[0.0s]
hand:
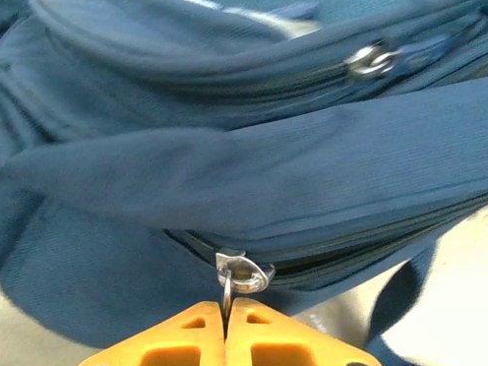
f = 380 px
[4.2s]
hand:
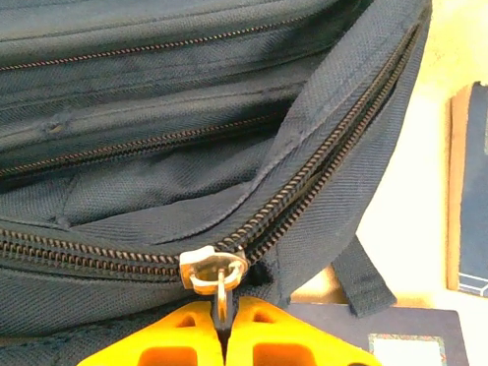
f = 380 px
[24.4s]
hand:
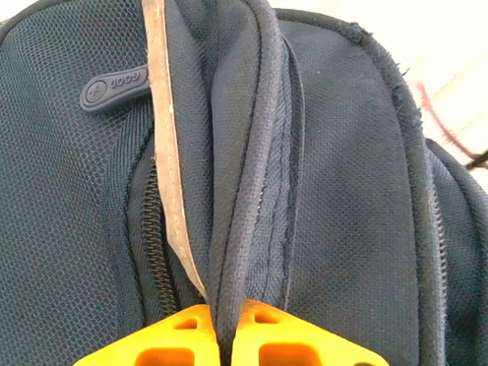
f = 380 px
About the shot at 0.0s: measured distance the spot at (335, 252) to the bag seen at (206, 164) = 4.1 centimeters.
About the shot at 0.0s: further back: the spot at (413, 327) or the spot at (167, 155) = The spot at (413, 327).
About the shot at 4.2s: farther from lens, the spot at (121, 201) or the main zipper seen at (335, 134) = The spot at (121, 201).
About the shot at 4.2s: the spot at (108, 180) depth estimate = 19.4 centimeters.
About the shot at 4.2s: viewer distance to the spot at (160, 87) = 18.9 centimeters.
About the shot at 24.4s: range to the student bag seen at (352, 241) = 10.9 centimeters.
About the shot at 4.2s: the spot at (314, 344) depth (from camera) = 7.1 centimeters.
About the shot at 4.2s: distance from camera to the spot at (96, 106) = 18.5 centimeters.
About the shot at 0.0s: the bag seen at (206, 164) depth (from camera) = 9.3 centimeters.
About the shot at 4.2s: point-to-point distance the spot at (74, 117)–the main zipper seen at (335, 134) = 13.3 centimeters.
